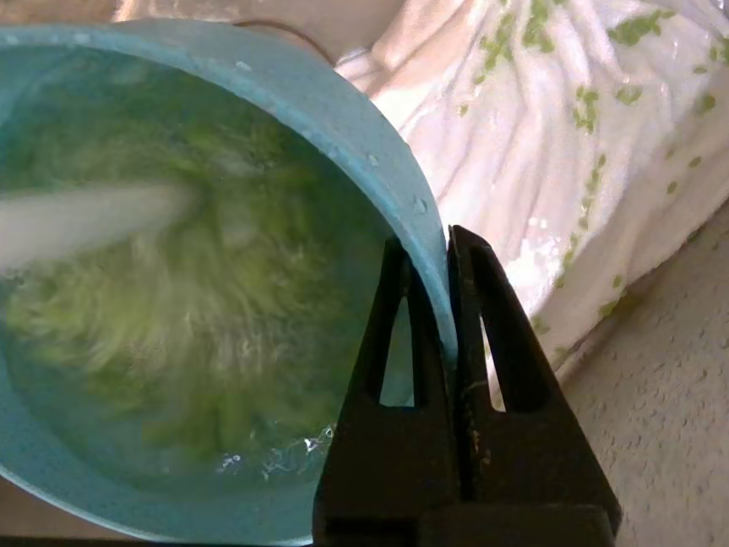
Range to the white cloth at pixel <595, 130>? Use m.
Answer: 0.306
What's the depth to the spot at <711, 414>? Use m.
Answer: 0.248
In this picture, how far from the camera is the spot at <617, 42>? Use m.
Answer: 0.300
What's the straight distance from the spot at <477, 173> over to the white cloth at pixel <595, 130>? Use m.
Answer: 0.073
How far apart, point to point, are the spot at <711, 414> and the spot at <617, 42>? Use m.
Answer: 0.206
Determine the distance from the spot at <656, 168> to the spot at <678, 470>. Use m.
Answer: 0.167
